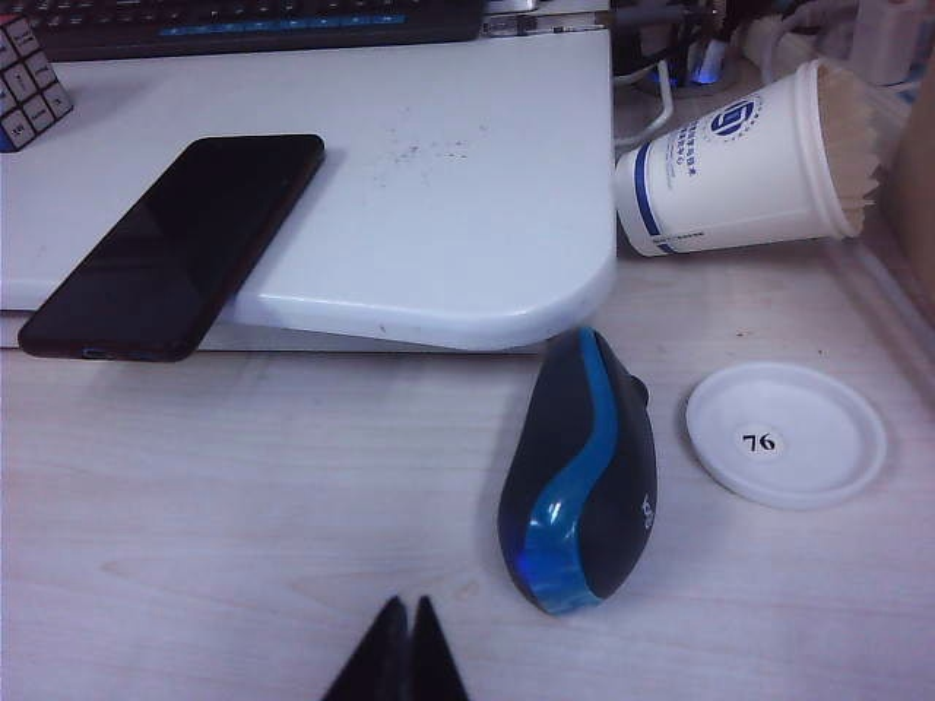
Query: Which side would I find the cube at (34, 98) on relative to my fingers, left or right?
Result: Hmm, left.
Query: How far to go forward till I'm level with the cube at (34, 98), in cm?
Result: Looks like 34.1 cm.
